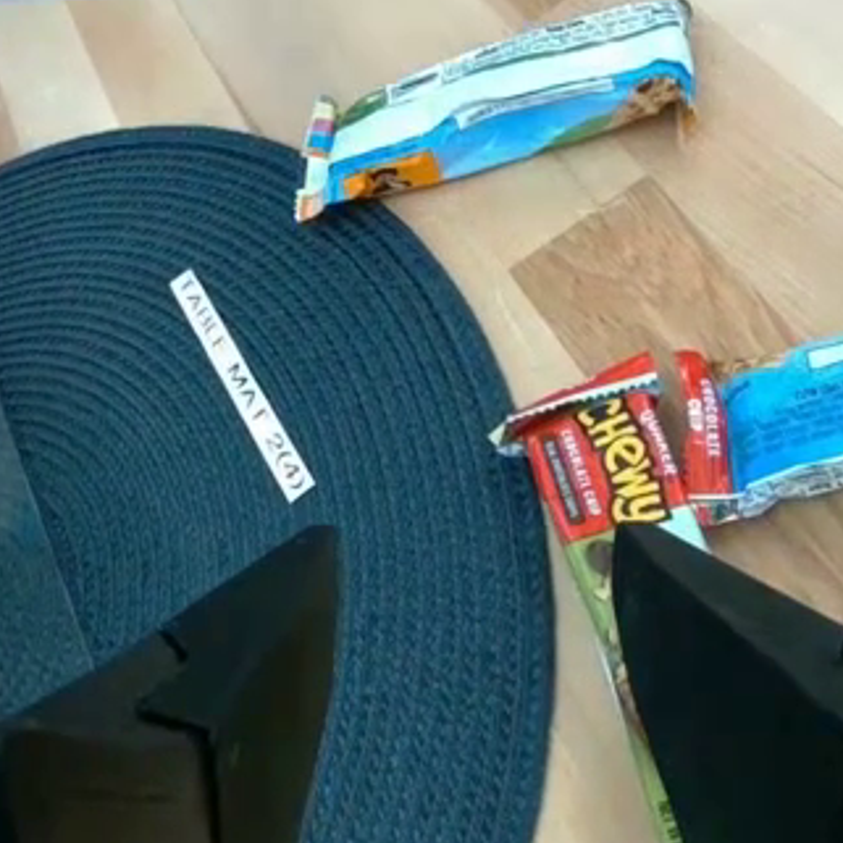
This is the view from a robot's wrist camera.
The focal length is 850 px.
At what distance from the camera does the white label strip appear?
(A) 26.3 centimetres (B) 57.2 centimetres
(A) 26.3 centimetres
How wide does the hand have to open to take the pale silver-green bar?
(A) 3.5 centimetres (B) 7.3 centimetres
(A) 3.5 centimetres
Actual length of the pale silver-green bar, please.
(A) 11.5 centimetres (B) 79.3 centimetres (C) 21.9 centimetres (D) 41.6 centimetres
(A) 11.5 centimetres
